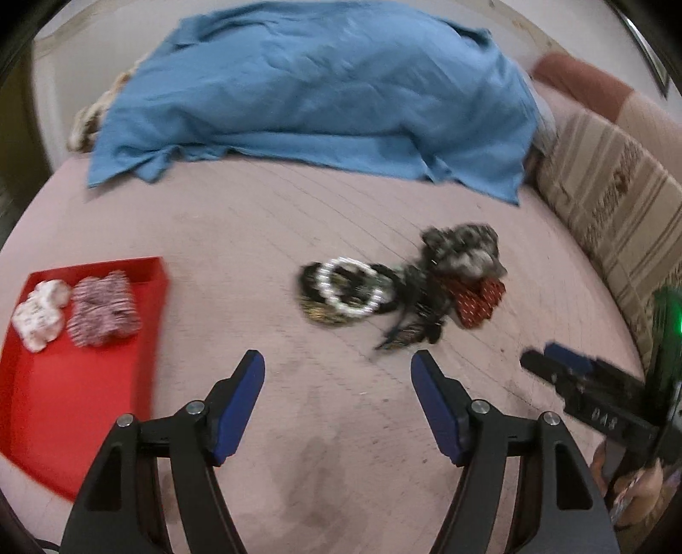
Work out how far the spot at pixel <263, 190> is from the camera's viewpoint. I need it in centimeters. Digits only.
35
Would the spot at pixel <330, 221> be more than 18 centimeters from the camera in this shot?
Yes
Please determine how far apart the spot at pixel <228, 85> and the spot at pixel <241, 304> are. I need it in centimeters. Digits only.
39
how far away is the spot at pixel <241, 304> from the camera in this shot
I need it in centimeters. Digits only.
23
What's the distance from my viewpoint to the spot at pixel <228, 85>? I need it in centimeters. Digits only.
33
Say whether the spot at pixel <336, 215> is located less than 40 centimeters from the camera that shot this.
Yes
